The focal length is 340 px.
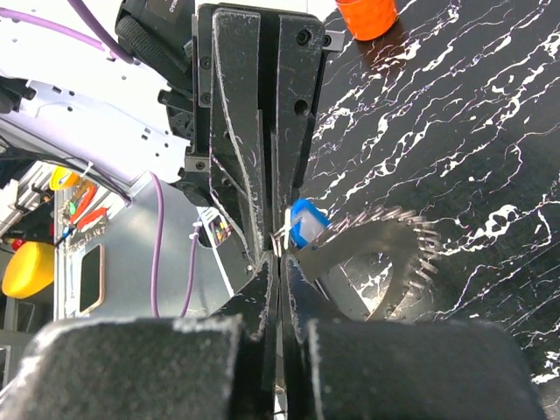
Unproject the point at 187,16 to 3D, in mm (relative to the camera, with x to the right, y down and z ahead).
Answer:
(-64, -131, 225)

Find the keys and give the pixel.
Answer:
(376,238)

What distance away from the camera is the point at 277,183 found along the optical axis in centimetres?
15.9

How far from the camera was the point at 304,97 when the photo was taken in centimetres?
16.8

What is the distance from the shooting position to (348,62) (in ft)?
1.996

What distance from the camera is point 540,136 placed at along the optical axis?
393 mm

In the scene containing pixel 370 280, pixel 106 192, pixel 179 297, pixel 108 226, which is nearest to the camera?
pixel 370 280

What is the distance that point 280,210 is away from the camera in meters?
0.157

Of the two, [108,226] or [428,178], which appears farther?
[108,226]

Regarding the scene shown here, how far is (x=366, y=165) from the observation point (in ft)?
1.652

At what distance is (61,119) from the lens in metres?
0.393

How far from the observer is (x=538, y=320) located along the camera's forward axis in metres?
0.328

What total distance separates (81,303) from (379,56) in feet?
2.524

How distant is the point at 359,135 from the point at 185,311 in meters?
0.405

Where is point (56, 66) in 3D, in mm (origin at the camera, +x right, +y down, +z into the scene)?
(-213, -138, 318)

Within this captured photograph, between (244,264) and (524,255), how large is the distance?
370mm

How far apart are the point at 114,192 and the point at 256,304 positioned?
815mm

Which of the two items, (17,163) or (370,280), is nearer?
(370,280)
